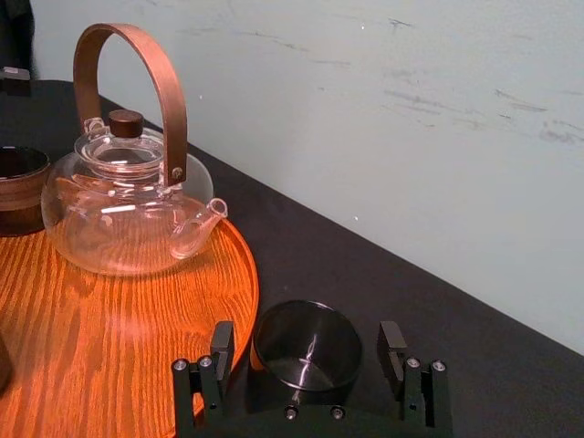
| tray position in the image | x=138, y=328 |
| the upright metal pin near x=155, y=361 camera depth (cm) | upright metal pin not visible |
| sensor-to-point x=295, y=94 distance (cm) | 43.7 |
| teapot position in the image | x=128, y=219 |
